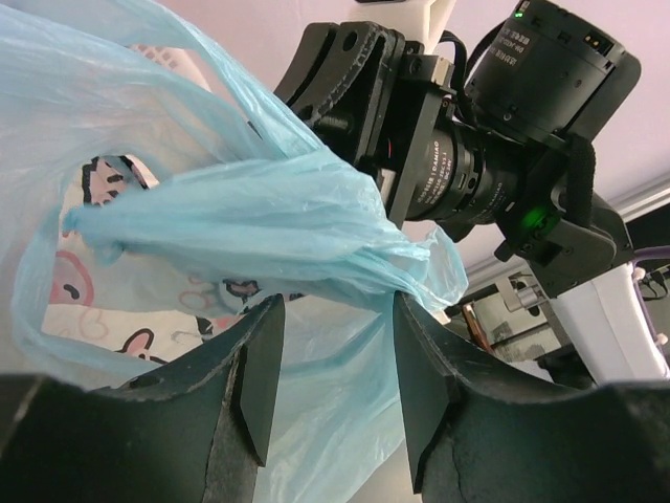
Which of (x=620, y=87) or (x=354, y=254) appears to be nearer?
(x=354, y=254)

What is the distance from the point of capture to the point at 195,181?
13.2 cm

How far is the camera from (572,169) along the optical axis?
0.226 m

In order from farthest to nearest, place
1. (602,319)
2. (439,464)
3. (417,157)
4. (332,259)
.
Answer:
1. (602,319)
2. (417,157)
3. (332,259)
4. (439,464)

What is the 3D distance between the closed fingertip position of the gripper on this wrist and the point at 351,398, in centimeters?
5.5

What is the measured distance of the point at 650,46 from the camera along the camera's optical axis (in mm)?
488

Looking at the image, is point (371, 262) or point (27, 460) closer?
point (27, 460)

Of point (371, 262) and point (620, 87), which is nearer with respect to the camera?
point (371, 262)

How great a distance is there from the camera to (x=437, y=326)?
115 mm

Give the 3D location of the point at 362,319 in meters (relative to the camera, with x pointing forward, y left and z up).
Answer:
(0.176, -0.009, -0.028)

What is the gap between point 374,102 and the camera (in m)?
0.160

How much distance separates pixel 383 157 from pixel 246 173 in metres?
0.066

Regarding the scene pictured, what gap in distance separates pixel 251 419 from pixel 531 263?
217 millimetres

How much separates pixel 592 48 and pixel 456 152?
0.078 m

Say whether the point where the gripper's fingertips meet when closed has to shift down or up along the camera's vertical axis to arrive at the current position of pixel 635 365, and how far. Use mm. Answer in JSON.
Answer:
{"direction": "down", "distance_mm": 77}

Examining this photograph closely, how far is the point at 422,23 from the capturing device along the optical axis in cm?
16.6

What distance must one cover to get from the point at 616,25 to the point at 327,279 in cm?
53.9

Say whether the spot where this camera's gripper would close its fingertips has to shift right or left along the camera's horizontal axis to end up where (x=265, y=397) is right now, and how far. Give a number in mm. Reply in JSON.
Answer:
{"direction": "left", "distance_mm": 19}

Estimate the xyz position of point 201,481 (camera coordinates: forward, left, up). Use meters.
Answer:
(0.067, 0.023, -0.038)

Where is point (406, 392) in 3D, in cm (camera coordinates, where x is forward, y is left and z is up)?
(11.9, -1.9, -4.0)

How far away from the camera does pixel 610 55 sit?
0.195 meters

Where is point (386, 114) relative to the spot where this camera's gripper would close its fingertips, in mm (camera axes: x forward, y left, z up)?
(29, -22, 79)

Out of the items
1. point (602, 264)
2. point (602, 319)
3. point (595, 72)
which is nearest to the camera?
point (595, 72)

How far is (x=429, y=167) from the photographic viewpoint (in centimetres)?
19.2

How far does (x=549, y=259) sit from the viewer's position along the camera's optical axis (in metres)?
0.249

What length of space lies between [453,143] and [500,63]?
4.8 centimetres

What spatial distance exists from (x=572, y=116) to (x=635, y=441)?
0.223 meters
